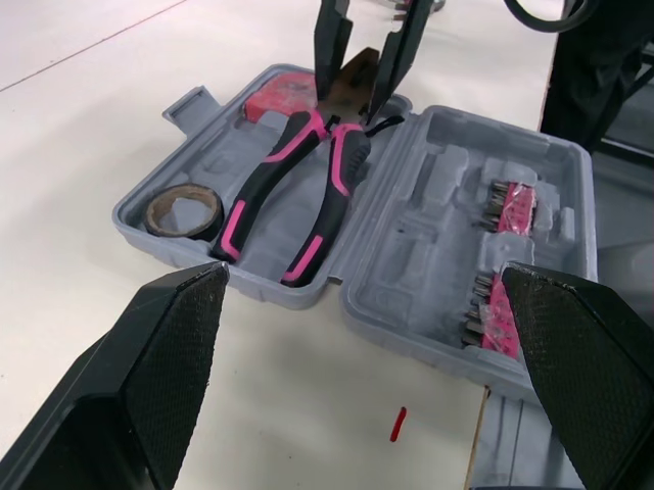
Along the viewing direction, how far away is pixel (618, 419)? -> 6.3 centimeters
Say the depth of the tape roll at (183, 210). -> 23.0 centimeters
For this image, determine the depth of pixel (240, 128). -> 28.4 centimeters
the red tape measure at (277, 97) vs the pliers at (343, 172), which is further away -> the red tape measure
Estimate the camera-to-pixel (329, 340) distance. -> 19.6 centimeters
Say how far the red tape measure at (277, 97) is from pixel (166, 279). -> 24.5 centimeters
